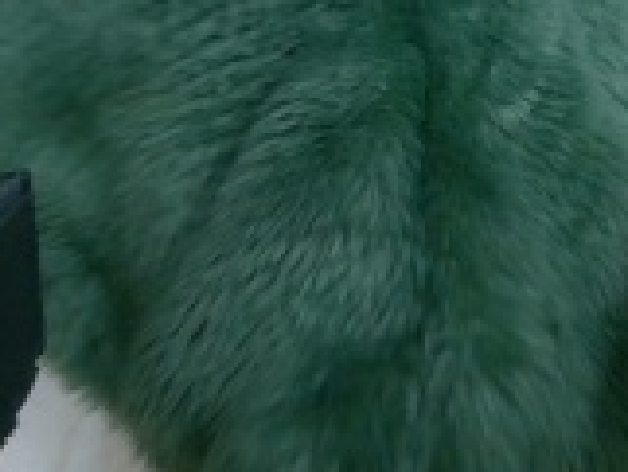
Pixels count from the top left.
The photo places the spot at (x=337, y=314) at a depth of 0.089 m.
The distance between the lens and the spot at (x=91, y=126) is 0.105 m.
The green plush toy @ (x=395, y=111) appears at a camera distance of 0.092 m.
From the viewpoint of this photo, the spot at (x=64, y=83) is 0.106 m away.
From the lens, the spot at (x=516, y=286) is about 0.093 m away.
